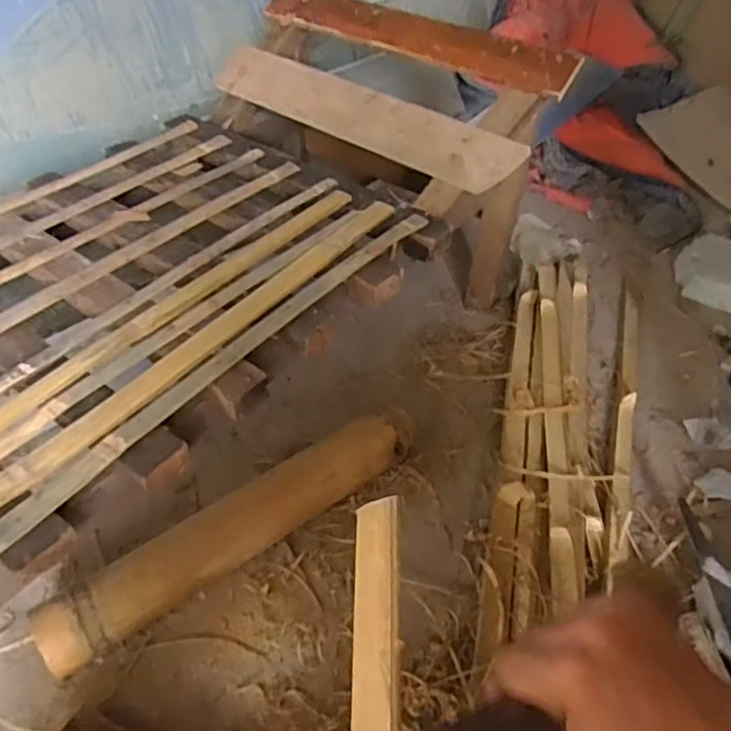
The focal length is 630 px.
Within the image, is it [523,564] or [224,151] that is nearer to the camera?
[523,564]

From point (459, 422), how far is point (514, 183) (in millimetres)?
452

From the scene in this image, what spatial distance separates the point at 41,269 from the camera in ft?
2.89

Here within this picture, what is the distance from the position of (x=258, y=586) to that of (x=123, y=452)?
342mm

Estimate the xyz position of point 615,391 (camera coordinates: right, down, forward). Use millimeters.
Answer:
(468, 49, 1175)

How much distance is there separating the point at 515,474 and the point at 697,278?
26.85 inches

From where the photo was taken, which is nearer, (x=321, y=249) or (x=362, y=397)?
(x=321, y=249)

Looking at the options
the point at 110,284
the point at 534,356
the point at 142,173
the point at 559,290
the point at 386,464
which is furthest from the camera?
the point at 559,290

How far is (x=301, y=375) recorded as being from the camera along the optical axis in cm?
114.9

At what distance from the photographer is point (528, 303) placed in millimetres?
1298

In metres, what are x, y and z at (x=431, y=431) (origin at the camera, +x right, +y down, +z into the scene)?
(0.120, 0.119, 1.134)

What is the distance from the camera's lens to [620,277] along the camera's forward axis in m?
1.42

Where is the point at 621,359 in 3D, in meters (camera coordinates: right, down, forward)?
(0.500, -0.012, 1.227)

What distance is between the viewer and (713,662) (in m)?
0.79

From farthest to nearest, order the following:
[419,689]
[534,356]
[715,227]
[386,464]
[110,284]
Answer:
[715,227] > [534,356] > [386,464] > [110,284] > [419,689]

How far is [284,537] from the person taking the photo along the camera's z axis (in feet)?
3.05

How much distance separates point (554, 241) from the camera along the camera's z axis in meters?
1.53

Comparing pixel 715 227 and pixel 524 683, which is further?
pixel 715 227

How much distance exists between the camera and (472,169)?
1.00 meters

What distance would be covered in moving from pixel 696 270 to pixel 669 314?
0.371 feet

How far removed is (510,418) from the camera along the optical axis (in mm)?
1105

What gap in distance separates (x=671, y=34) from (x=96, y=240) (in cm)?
191.9

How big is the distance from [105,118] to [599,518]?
4.097 ft
